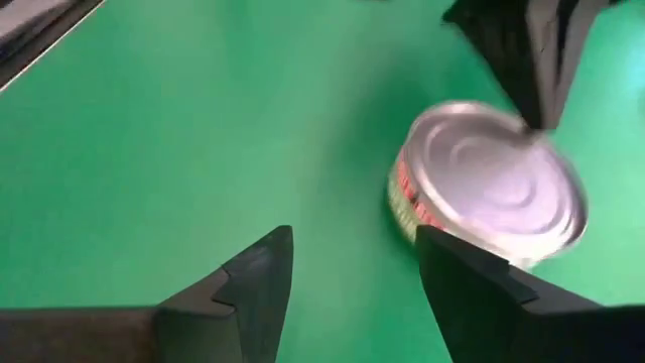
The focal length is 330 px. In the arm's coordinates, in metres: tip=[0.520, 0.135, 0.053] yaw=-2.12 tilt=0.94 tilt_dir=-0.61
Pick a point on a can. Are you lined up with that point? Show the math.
Can: pixel (482, 182)
Where the gripper would land if lowered straight down: (341, 283)
Offset right in the image ≈ 0.072 m
Offset up in the image ≈ 0.049 m
Image right, in the arm's axes = (cos(yaw), sin(yaw)) = (cos(-2.12), sin(-2.12)) = (-0.522, -0.853)
Image up, in the arm's axes = (-sin(yaw), cos(yaw)) = (0.853, -0.522)
Move = offset right · image right + offset up · image up = 0.072 · (-0.522, -0.853) + 0.049 · (0.853, -0.522) = (0.004, -0.087) m
Target = tip + move = (0.520, 0.135) + (0.004, -0.087) = (0.524, 0.048) m
Length of the move = √(0.004² + (-0.087)²) = 0.087 m
Lined up (within 0.02 m)? 0.087 ≥ 0.02, so no
